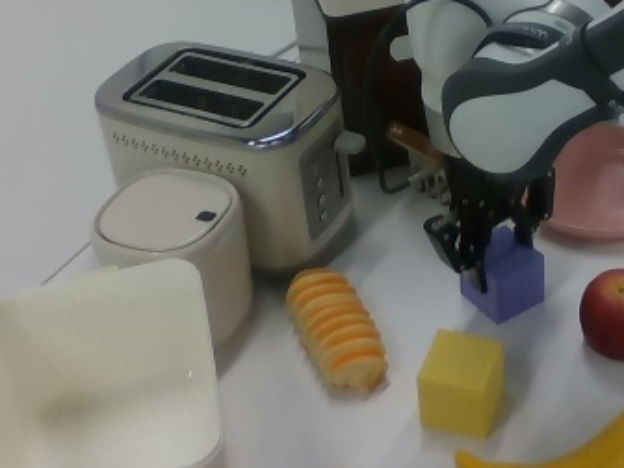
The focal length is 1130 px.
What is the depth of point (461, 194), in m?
1.01
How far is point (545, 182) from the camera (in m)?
1.07
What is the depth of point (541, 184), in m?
1.07
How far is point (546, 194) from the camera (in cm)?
107.8
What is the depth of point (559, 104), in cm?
78.4
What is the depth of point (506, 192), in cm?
100.8
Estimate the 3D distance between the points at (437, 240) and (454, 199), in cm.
4.0
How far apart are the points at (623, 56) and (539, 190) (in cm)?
35.7
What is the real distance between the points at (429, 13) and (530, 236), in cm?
29.7
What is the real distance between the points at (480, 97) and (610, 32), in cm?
11.4
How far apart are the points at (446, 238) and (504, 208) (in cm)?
6.7
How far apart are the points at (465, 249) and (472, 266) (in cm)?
2.1
